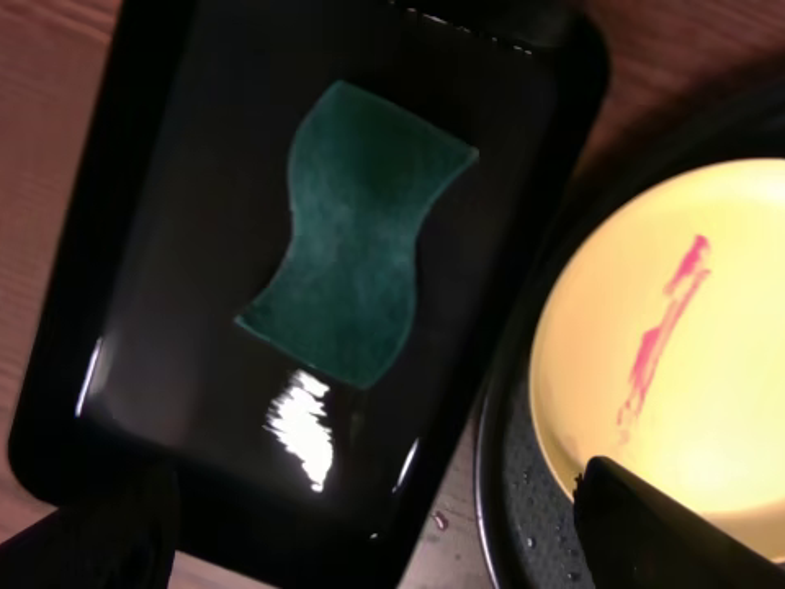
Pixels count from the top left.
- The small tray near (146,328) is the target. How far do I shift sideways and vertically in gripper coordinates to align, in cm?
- Left by 11.7 cm / down by 6.0 cm.
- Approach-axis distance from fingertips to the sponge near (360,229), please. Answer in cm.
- Approx. 15.8 cm.
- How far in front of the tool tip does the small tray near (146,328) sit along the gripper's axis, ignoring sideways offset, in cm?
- Approx. 16.1 cm.
